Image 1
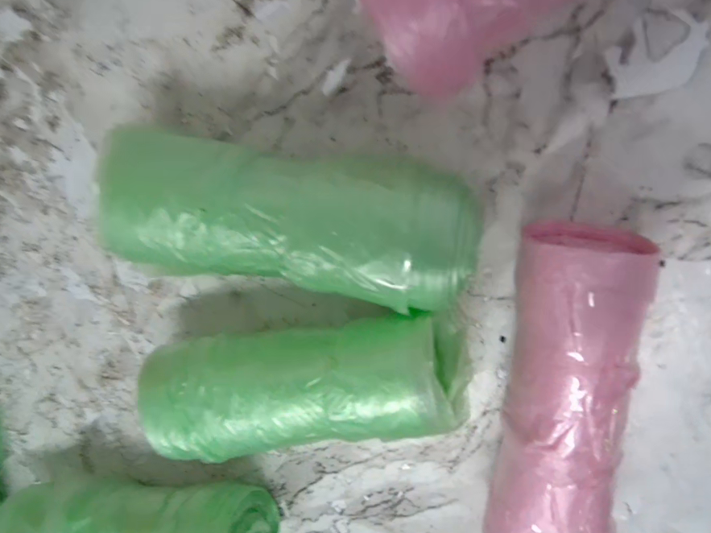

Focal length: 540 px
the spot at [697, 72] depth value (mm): 136
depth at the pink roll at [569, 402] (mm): 136
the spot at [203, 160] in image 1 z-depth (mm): 159
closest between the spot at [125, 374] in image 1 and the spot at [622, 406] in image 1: spot at [622, 406] in image 1
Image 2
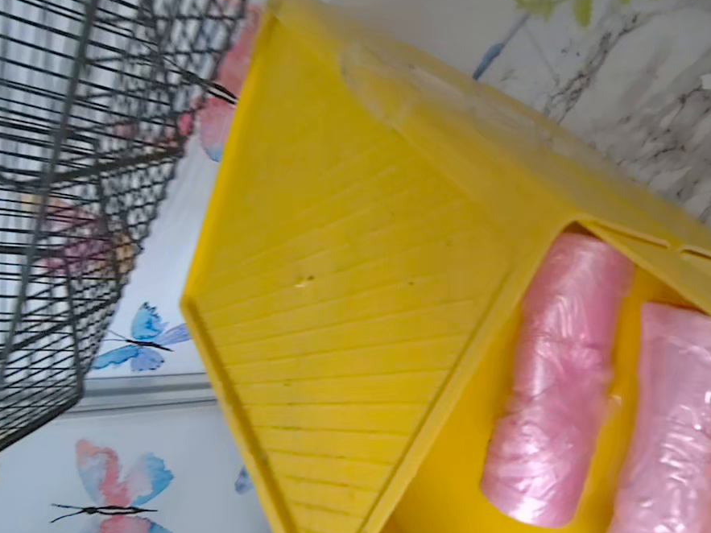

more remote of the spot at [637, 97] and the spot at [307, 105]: spot at [637, 97]
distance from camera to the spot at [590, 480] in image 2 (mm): 190
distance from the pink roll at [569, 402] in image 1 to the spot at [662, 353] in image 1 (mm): 44
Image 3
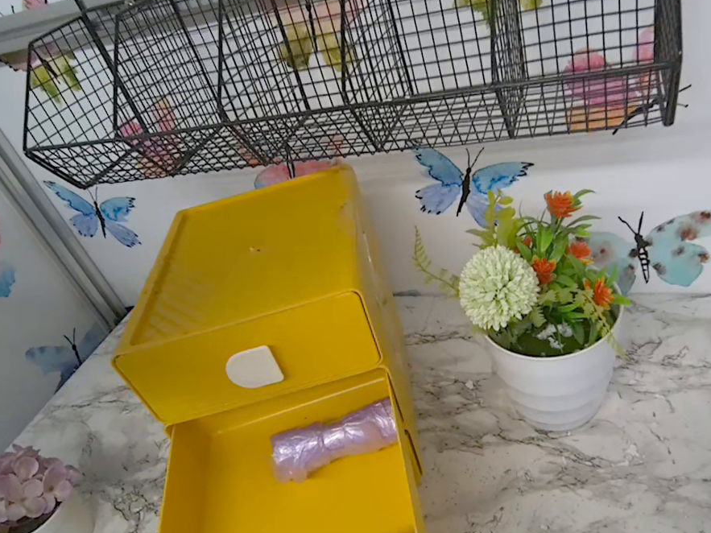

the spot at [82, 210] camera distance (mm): 837
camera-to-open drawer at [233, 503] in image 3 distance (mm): 455
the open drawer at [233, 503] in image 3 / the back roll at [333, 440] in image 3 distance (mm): 101
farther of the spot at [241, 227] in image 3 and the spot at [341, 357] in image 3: spot at [241, 227] in image 3
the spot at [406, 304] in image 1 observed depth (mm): 150
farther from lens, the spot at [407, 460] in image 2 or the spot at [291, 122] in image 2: spot at [291, 122] in image 2
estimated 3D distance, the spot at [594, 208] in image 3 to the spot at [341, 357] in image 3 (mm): 337
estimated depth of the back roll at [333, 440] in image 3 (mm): 434
